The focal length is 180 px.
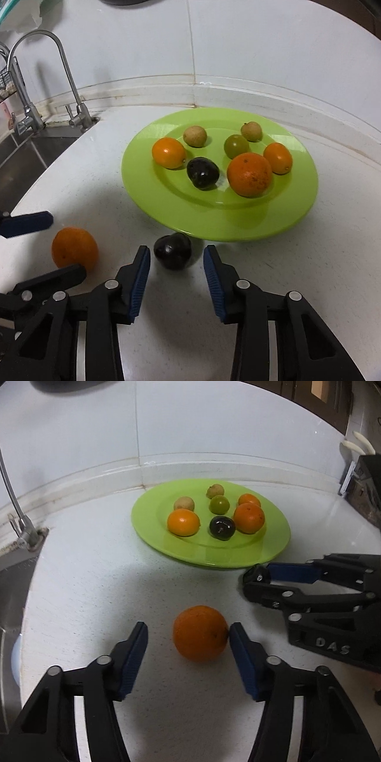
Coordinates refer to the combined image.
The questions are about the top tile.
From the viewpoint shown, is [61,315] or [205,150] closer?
[61,315]

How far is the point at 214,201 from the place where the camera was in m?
0.161

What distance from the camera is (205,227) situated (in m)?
0.131

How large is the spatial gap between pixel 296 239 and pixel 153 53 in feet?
1.194

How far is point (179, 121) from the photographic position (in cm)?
24.3

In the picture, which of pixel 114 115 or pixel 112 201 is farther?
pixel 114 115

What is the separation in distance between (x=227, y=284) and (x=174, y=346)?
0.065m

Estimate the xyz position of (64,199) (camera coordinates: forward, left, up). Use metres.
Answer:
(0.178, 0.150, -0.008)

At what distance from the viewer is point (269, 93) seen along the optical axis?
257mm

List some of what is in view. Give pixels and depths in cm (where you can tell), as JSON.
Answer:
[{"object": "green plate", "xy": [285, 226], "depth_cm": 12.5}, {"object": "dark fruit", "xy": [173, 252], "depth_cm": 11.0}, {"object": "sink", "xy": [7, 172]}]

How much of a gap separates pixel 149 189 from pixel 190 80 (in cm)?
24.5

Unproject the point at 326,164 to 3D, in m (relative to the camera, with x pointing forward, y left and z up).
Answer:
(0.204, -0.195, 0.041)

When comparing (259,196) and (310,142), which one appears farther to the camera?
(310,142)

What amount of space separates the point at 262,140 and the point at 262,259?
0.517ft

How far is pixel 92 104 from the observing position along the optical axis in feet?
1.239

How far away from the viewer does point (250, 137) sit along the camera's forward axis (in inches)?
8.46

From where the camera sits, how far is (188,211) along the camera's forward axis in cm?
14.6

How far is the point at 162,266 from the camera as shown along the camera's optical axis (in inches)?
5.04
